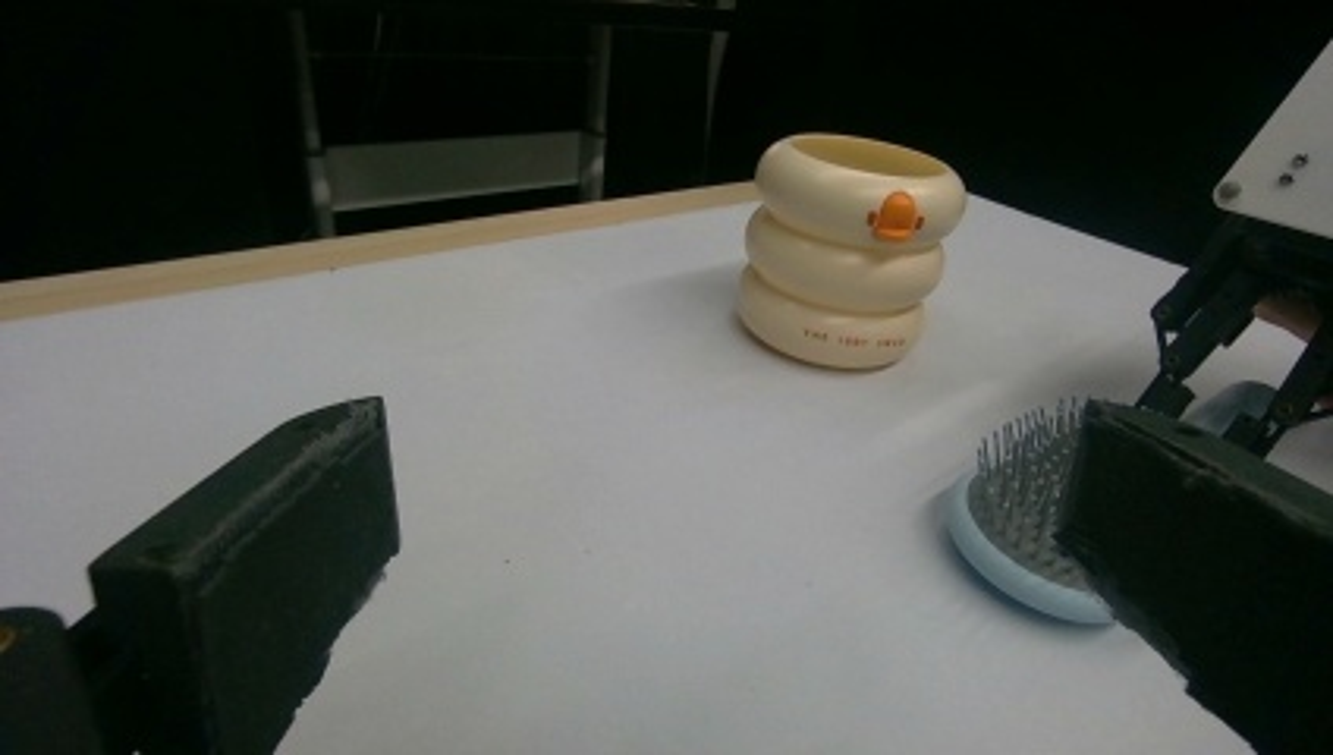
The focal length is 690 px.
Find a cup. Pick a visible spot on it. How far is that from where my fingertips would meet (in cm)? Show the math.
Where the fingertips would meet: at (724, 422), depth ≈ 11.4 cm
Cup: at (850, 250), depth ≈ 31.7 cm
Forward = object depth − fingertip depth = 31.7 − 11.4 = 20.3 cm
Right of the fingertips ≈ 7.6 cm
Down from the fingertips ≈ -6.7 cm
Total distance = √(forward² + right² + down²) = √(20.3² + 7.6² + (-6.7)²) = 22.7 cm
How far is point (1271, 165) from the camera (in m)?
0.242
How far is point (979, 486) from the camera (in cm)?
24.9
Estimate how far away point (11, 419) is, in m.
0.254
